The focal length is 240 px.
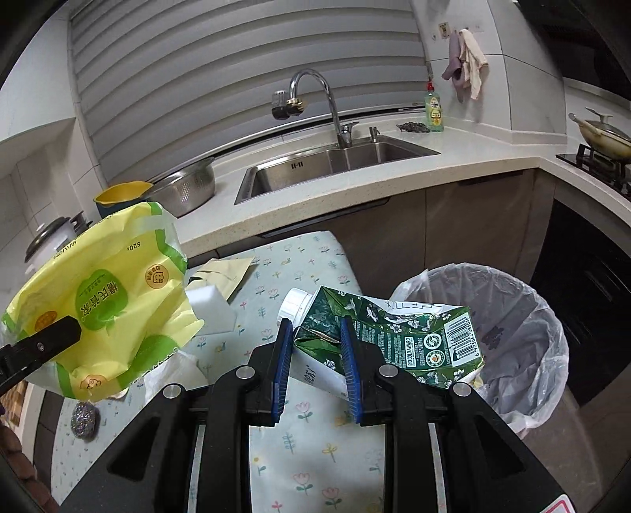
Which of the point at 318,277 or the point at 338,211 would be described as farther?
the point at 338,211

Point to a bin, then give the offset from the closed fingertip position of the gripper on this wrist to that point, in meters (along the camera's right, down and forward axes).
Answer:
(525, 316), offset (0.304, 0.038, 0.128)

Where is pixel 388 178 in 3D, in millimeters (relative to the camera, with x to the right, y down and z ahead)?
(151, -183, 482)

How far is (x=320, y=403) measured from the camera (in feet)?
0.729

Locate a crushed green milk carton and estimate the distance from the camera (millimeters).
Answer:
(398, 335), 131 millimeters

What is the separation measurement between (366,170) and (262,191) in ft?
1.413

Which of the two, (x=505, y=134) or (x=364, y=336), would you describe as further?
(x=505, y=134)

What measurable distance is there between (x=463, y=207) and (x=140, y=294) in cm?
70.5

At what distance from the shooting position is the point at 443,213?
572mm

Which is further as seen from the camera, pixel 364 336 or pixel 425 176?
pixel 425 176

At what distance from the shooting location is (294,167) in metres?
0.902

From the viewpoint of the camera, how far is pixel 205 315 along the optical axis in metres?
0.309

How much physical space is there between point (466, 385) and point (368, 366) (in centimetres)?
3.8

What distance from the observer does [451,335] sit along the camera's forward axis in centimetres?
12.8

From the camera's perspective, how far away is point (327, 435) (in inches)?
7.56

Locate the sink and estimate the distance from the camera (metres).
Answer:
(335, 165), 0.911 metres

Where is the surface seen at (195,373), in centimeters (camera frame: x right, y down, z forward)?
(-16.4, 14.4, 27.7)

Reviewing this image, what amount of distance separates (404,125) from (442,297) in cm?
86.9

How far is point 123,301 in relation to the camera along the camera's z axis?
0.402ft

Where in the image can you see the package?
[107, 300]

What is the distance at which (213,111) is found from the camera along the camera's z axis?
80.8 centimetres
